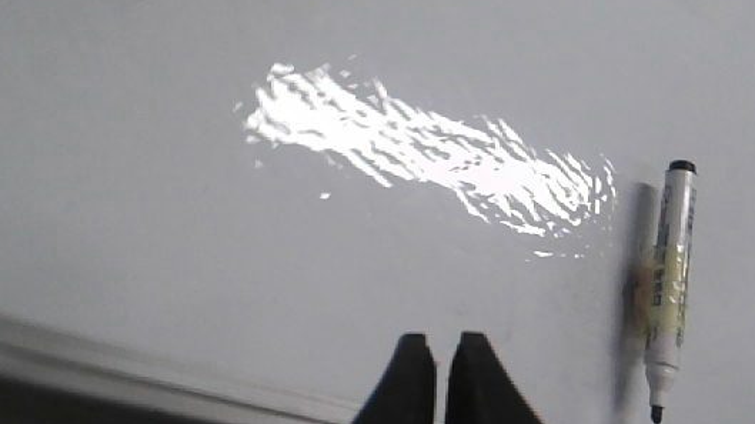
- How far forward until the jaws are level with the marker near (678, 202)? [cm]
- about 22.7 cm
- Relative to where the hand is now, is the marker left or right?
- right
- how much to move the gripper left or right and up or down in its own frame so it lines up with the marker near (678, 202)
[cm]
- right 11.9 cm and down 5.9 cm
